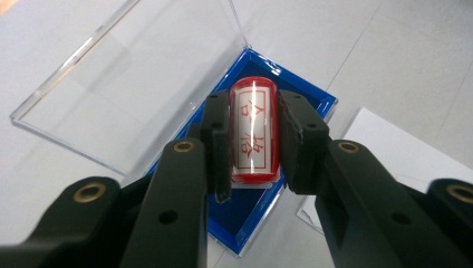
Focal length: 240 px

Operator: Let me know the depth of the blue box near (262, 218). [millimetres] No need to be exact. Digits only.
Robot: 163
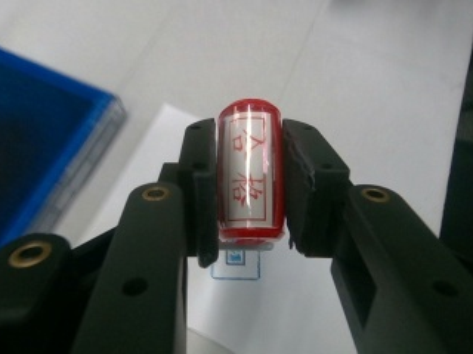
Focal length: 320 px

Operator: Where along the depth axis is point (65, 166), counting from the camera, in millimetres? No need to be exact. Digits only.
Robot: 159
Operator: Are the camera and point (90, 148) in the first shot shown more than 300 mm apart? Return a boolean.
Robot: False
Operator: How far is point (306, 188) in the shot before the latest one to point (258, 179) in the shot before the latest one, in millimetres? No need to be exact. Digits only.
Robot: 20
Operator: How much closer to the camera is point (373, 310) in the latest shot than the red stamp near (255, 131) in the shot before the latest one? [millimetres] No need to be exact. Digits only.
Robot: 35
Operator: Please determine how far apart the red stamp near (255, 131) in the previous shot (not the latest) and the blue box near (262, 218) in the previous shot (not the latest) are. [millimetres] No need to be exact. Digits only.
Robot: 85
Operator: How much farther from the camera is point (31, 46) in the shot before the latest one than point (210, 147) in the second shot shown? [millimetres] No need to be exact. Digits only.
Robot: 126
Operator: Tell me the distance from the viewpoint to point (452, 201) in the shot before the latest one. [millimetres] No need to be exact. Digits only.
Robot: 61
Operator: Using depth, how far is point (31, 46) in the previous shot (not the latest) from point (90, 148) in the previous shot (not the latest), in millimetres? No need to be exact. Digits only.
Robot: 147
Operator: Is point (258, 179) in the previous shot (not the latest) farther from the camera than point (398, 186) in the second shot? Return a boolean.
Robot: False
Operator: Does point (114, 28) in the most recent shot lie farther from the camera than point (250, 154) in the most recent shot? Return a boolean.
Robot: True
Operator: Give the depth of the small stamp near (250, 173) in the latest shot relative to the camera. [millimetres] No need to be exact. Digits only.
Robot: 101
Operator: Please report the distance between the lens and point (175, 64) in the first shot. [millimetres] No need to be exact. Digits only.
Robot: 213
